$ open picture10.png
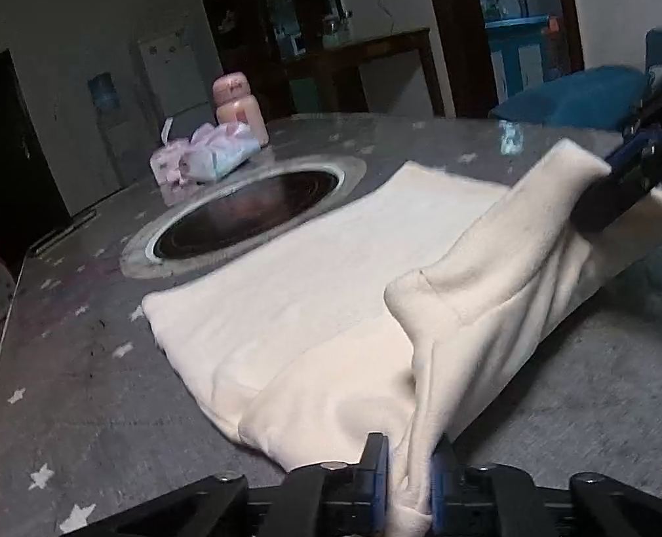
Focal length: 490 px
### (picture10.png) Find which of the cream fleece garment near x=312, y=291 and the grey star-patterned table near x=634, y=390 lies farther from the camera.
the cream fleece garment

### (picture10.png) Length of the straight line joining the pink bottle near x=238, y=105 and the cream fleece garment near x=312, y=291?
63.7 cm

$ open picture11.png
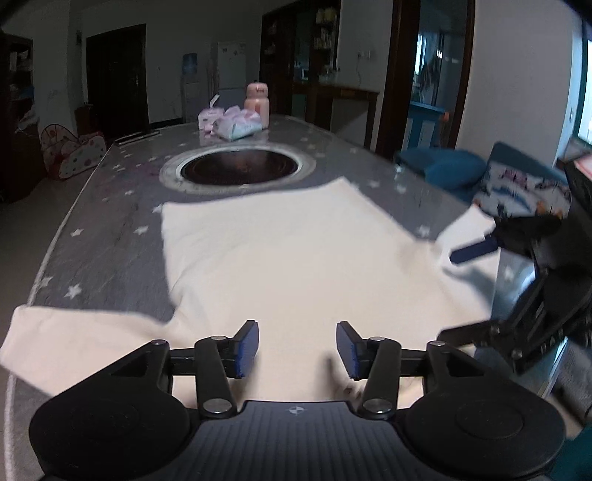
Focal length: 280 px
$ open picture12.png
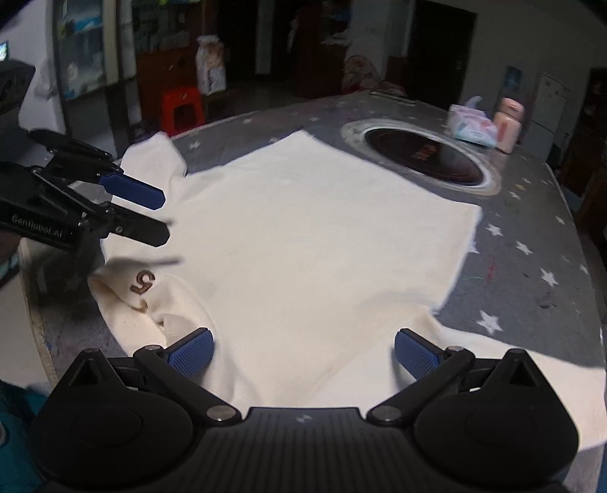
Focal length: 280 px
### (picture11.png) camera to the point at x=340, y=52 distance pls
240.5 cm

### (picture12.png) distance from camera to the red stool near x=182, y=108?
166.2 cm

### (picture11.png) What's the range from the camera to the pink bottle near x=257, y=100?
73.4 cm

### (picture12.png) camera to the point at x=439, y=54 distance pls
322.2 cm

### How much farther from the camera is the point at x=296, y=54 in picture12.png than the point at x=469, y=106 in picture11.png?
162.2 cm

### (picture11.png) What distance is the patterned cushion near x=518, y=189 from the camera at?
113.8 cm

